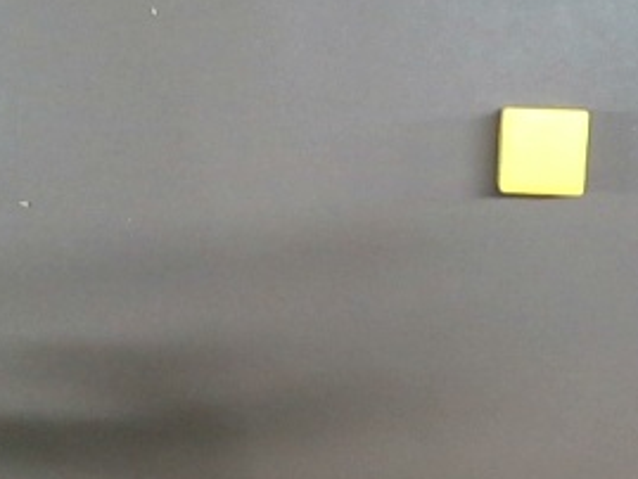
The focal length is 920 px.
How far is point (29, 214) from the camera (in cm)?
60.6
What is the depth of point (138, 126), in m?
0.59
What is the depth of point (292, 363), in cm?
62.5
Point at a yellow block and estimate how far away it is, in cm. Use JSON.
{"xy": [546, 141], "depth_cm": 54.5}
